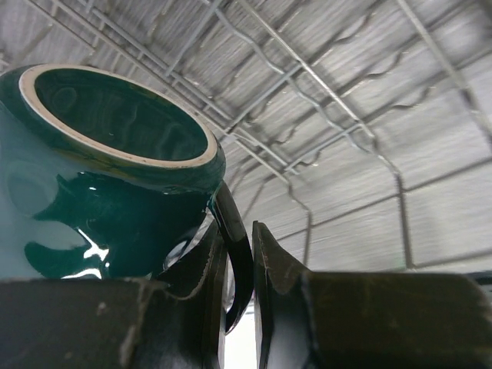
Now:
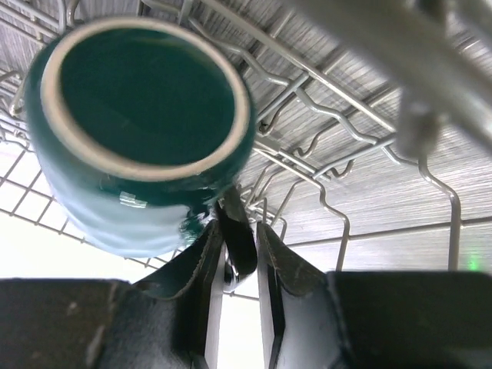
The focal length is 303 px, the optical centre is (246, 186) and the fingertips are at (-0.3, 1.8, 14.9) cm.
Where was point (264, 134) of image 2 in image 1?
[249, 124]
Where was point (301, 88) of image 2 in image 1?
[293, 78]
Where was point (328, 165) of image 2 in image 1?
[299, 158]
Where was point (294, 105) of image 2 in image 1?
[280, 96]
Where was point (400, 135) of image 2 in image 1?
[360, 124]
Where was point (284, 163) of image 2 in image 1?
[260, 158]
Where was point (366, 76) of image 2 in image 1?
[341, 70]
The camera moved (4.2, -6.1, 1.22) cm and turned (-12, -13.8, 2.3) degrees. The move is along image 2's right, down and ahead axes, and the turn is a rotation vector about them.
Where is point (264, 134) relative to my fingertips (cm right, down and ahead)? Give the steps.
In image 1: (249, 124)
Lens distortion: small
With the camera's turn undone = (249, 124) rotated by (12, 13.8, -2.3) degrees = (323, 49)
Shift in y = 49 - 134 = -85 px
Pixels from centre = 49 - 186 = -137 px
Depth = (focal length × move down - pixels from centre × move ahead) / shift = (303 × (-6.1) - (-137) × 1.22) / (-85) = (-1848.3 - (-167.14)) / (-85) = -1681.16 / (-85) = 19.8 cm
Right of the camera = (x - centre x) × depth / focal length = (264 - 246) × 19.8 / 303 = 1.2 cm
Down from the camera = (y - centre y) × depth / focal length = (134 - 186) × 19.8 / 303 = -3.4 cm
From the fingertips = (right, down, depth) - fingertips = (1.2, -3.4, 19.8) - (-0.3, 1.8, 14.9) = (1.5, -5.2, 4.9) cm
If I closed now, would that point be between the fingertips? no
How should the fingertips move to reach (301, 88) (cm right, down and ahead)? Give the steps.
In image 1: (293, 78)
Lens distortion: small
With the camera's turn undone = (293, 78) rotated by (12, 13.8, -2.3) degrees = (376, -16)
Shift in y = -16 - 88 = -104 px
Pixels from centre = -16 - 186 = -202 px
Depth = (focal length × move down - pixels from centre × move ahead) / shift = (303 × (-6.1) - (-202) × 1.22) / (-104) = (-1848.3 - (-246.44)) / (-104) = -1601.86 / (-104) = 15.4 cm
Right of the camera = (x - centre x) × depth / focal length = (301 - 246) × 15.4 / 303 = 2.8 cm
Down from the camera = (y - centre y) × depth / focal length = (88 - 186) × 15.4 / 303 = -5.0 cm
From the fingertips = (right, down, depth) - fingertips = (2.8, -5.0, 15.4) - (-0.3, 1.8, 14.9) = (3.1, -6.8, 0.5) cm
If I closed now, would that point be between the fingertips? no
